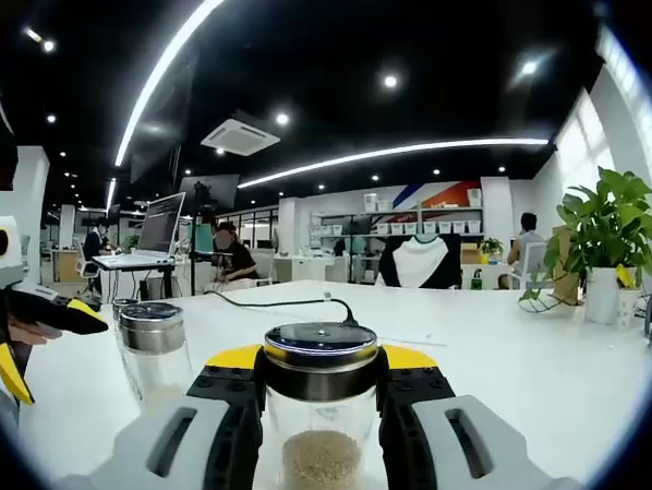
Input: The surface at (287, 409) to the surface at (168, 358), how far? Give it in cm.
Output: 9.5 centimetres.
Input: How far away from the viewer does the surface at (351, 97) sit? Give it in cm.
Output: 258.7 centimetres.
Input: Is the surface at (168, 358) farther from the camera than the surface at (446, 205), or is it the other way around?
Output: The surface at (446, 205).
